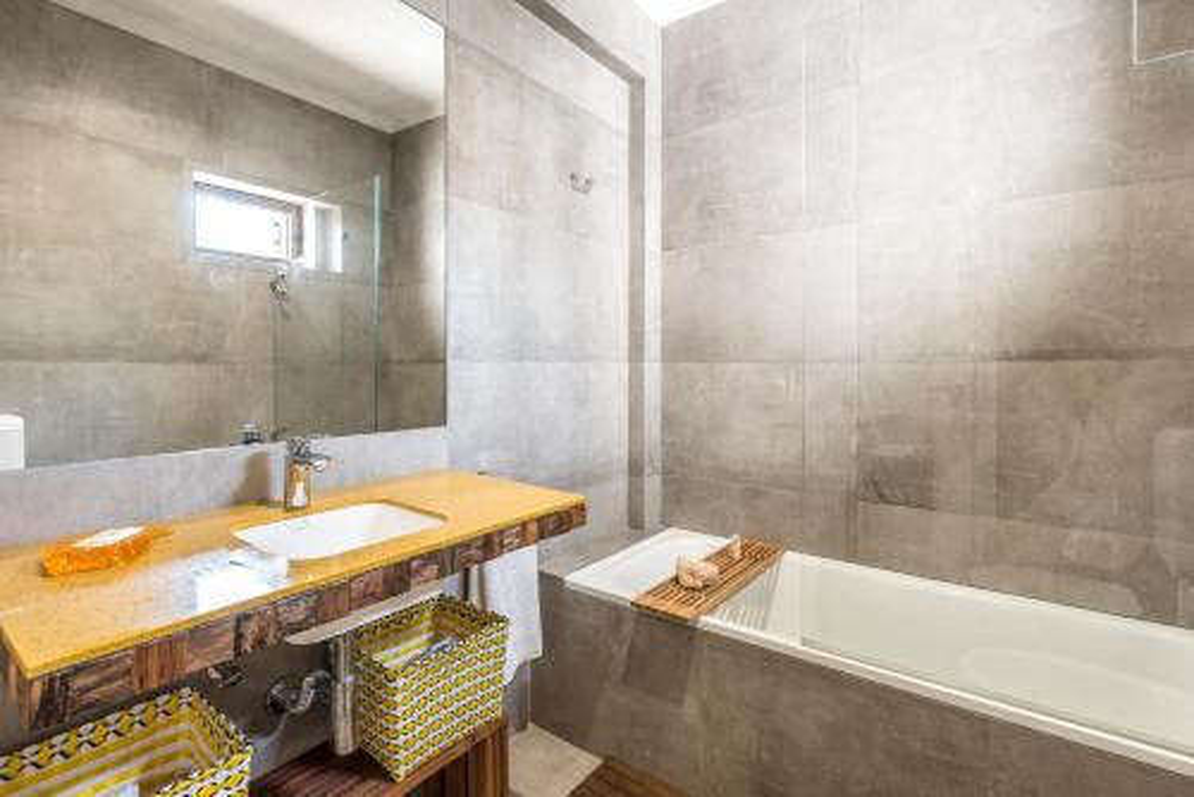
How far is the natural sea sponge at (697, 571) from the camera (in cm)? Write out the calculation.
Edges: (675, 573), (720, 573)
Actual size ≈ 15.9 cm
Size in the image = 720 - 675 = 45 px
Focal length ≈ 600 px
Depth = focal length × actual size / size in the image = 600 × 15.9 / 45 = 212.0 cm
